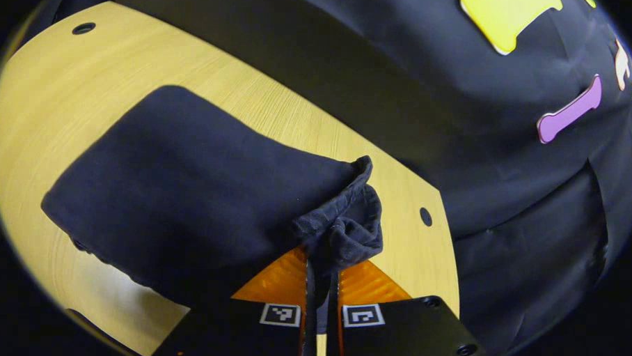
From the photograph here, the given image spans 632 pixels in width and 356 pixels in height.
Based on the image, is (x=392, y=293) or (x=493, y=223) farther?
(x=493, y=223)

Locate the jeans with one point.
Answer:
[190, 200]

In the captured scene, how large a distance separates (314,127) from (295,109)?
0.04 meters

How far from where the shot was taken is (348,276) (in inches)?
3.90

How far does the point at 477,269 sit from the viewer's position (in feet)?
1.78

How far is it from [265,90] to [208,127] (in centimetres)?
14.2

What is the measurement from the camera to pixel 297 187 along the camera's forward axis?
18.7cm

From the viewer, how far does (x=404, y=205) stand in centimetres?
35.5

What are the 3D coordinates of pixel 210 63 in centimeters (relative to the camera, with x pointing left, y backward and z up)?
(13.9, -22.6, 16.1)

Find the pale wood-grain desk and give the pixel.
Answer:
(94, 69)

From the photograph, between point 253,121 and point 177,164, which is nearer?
point 177,164

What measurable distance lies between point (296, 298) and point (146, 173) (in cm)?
12.7

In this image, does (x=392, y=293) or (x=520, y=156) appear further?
(x=520, y=156)

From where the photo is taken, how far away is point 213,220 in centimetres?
14.0

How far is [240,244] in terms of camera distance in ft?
0.47

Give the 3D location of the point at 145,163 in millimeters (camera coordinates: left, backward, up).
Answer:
(118, -121, 7)

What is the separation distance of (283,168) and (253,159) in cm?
2.7

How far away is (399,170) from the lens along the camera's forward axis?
39.9 cm

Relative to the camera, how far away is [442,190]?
1.519ft
